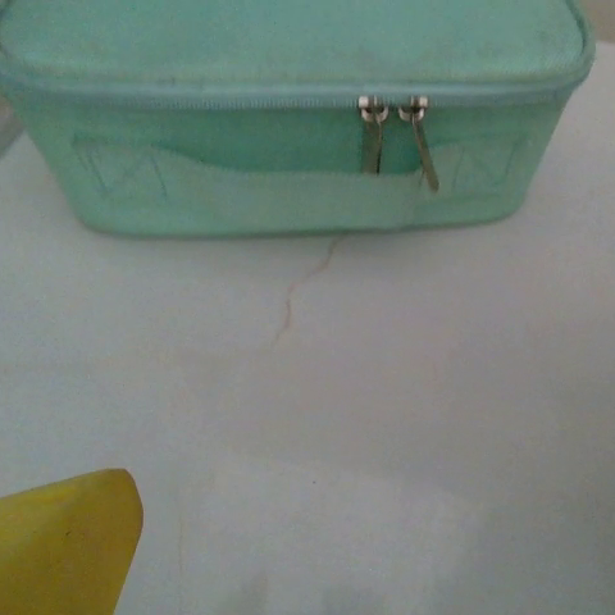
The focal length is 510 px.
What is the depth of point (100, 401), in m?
0.206
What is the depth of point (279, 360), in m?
0.222
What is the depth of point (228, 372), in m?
0.217
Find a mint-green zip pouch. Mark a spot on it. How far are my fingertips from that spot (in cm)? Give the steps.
Where the fingertips would meet: pixel (390, 494), depth: about 9.4 cm
Mint-green zip pouch: pixel (281, 115), depth: about 19.3 cm
Forward = object depth - fingertip depth = 19.3 - 9.4 = 9.9 cm
Right of the fingertips: about -4.0 cm
Down from the fingertips: about -10.8 cm
Distance = sqrt(forward^2 + right^2 + down^2) = sqrt(9.9^2 + (-4.0)^2 + (-10.8)^2) = 15.2 cm
